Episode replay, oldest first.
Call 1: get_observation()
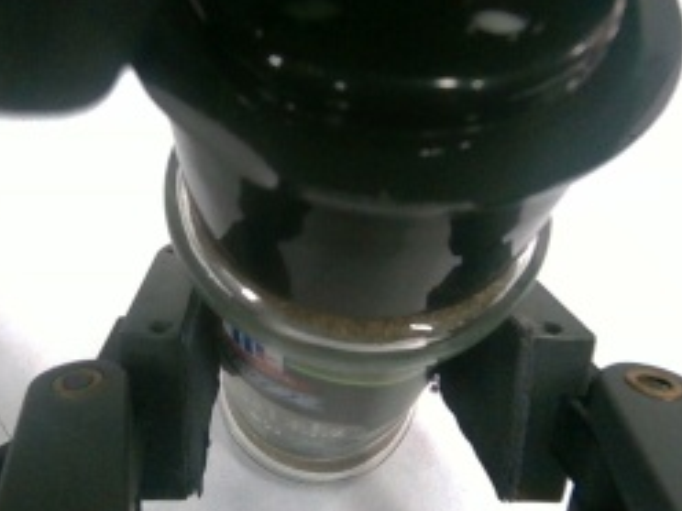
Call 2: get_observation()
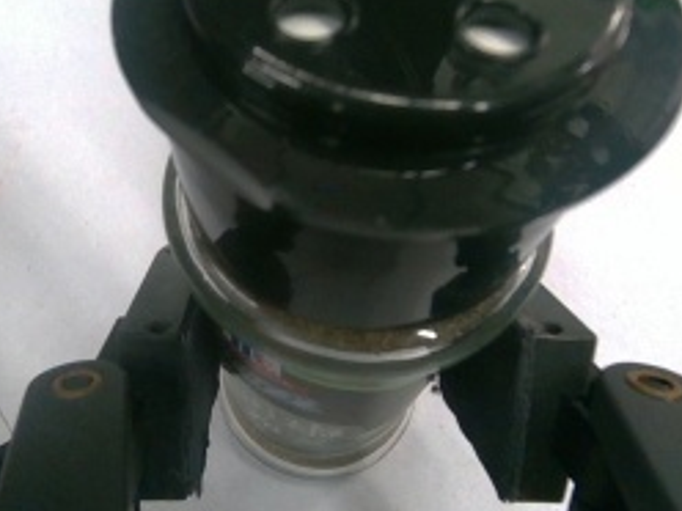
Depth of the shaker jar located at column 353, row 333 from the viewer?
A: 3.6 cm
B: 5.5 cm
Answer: B: 5.5 cm
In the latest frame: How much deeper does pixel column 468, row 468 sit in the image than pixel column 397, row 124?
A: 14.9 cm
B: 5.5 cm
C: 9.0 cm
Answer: C: 9.0 cm
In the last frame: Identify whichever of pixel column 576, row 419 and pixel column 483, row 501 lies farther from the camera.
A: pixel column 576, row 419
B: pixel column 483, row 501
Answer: B: pixel column 483, row 501
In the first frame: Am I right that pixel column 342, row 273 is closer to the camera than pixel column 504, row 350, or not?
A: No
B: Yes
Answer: B: Yes
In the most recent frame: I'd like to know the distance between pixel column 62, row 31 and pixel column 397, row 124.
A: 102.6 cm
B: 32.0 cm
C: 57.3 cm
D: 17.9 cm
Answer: D: 17.9 cm
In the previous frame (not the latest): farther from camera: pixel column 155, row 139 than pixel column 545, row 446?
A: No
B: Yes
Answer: B: Yes
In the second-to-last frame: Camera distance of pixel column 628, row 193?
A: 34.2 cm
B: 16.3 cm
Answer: B: 16.3 cm
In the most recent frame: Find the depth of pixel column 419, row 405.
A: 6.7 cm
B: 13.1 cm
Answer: B: 13.1 cm
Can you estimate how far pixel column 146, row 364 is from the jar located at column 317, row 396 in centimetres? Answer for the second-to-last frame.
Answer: 2.0 cm
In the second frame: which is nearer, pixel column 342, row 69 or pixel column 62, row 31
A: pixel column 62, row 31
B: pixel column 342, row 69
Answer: B: pixel column 342, row 69
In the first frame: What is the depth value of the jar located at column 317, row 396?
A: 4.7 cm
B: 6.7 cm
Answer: B: 6.7 cm
